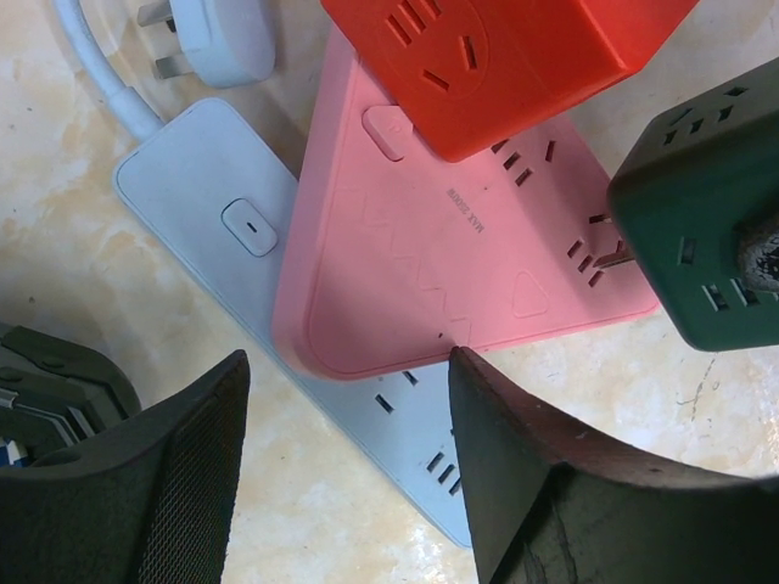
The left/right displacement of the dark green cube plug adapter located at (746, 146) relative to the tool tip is 82 millimetres right.
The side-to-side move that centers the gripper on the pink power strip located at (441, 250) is 25 millimetres right.
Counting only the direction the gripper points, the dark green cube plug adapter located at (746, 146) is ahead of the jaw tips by 12 millimetres.
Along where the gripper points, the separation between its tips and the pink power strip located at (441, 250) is 23 millimetres.
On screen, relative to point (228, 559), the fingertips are higher.
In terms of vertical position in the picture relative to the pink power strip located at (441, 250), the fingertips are further down.
